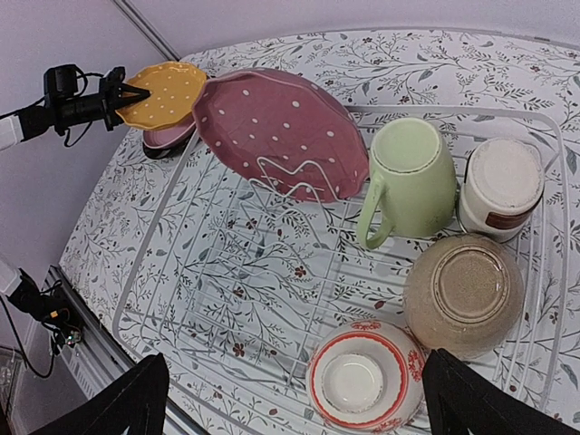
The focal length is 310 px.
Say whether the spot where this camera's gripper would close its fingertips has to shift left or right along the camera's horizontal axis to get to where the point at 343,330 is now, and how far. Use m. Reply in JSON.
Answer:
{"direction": "right", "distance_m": 0.043}

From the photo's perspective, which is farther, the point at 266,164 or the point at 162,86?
the point at 162,86

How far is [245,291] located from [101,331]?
331 millimetres

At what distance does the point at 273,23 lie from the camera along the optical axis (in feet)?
1.995

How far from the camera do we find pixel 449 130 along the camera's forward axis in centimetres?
34.9

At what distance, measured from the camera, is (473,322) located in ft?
0.603

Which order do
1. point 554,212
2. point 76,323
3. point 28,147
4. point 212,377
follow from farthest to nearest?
point 28,147 → point 76,323 → point 212,377 → point 554,212

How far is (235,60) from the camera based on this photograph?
2.160 ft

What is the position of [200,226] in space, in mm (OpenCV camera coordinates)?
(-140, 16, 463)

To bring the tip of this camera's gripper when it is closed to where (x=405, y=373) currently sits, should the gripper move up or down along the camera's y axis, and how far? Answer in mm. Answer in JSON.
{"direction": "down", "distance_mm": 70}

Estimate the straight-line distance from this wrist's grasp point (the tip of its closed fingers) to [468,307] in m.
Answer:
0.159

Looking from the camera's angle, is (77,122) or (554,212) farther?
(77,122)

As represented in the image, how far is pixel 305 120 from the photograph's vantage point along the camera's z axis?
0.904 ft

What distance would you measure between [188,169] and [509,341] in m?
0.545

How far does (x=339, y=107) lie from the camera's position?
245 mm

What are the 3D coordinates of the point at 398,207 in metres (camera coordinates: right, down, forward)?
(0.087, -0.007, 0.242)

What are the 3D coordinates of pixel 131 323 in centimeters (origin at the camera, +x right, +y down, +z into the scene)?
(-26.3, 17.9, 44.3)

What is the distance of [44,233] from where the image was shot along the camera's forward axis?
64.5 cm

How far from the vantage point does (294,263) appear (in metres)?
0.367

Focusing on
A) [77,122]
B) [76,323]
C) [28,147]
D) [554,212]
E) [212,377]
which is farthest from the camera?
[28,147]

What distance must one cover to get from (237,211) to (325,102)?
24.2 centimetres

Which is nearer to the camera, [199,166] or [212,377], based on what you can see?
[212,377]

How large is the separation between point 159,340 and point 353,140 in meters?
0.383

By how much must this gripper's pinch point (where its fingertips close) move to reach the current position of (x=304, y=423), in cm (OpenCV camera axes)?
(1.3, 16.8, 18.3)

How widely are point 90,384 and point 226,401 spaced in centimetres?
32.5

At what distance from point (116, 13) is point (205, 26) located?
11.51 inches

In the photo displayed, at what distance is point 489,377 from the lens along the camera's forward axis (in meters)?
0.221
